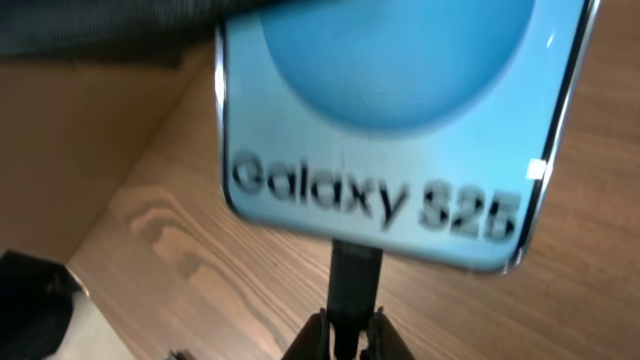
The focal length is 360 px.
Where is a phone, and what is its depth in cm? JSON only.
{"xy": [393, 99], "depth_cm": 7.0}
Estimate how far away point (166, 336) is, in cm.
55.0
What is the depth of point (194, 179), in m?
0.67
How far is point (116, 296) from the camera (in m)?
0.63
